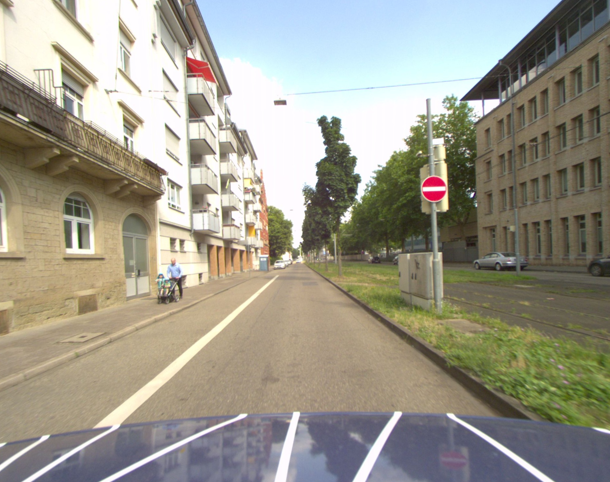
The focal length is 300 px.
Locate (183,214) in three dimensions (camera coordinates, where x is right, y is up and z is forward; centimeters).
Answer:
(-709, 148, 1737)

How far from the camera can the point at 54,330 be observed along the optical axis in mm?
7423

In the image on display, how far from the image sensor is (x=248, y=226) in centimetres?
4035

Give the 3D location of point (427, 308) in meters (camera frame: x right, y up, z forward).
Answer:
(2.89, -1.62, 7.13)

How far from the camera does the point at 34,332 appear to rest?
23.2 ft

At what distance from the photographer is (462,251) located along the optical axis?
3647 cm

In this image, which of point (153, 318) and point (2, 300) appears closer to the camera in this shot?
point (2, 300)

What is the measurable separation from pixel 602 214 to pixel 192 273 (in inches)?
1027

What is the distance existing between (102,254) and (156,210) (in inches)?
173

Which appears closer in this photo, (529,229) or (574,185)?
(574,185)

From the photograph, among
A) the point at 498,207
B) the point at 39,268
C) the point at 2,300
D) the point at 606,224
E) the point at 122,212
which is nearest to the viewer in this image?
the point at 2,300

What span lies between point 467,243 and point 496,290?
28.1 meters

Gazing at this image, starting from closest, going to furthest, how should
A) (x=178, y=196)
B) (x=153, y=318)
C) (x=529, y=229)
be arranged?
(x=153, y=318) < (x=178, y=196) < (x=529, y=229)

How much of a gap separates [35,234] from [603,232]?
2850cm

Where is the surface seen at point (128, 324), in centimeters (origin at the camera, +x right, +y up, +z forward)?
(-490, -232, 801)

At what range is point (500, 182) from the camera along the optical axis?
29577 millimetres

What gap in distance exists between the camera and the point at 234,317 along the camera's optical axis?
28.8ft

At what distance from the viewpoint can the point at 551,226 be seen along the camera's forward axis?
24255mm

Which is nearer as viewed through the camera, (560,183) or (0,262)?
(0,262)

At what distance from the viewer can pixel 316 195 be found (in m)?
19.9

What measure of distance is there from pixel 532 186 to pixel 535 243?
4712mm

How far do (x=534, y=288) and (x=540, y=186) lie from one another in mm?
17143

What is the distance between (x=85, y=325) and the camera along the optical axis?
797cm
